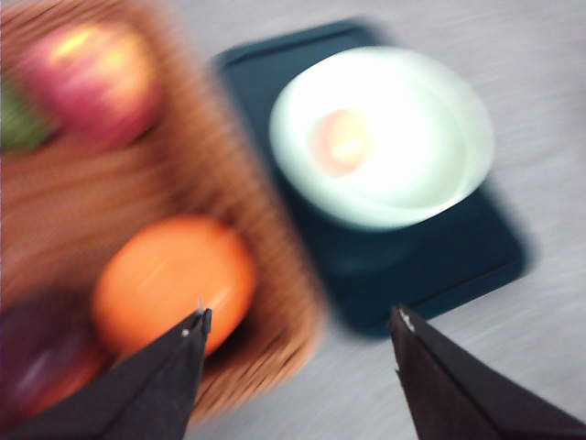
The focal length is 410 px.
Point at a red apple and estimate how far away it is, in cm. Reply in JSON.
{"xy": [90, 72], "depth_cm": 24.7}
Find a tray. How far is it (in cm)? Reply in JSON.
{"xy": [434, 265], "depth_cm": 30.9}
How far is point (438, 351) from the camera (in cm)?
9.7
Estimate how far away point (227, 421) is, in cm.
25.2
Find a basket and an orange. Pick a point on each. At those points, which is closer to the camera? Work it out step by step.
Basket: at (74, 205), depth: about 28.4 cm
Orange: at (186, 261), depth: about 21.5 cm
Compare the depths: 21.5 < 28.4
Closer: orange
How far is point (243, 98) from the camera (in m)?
0.347
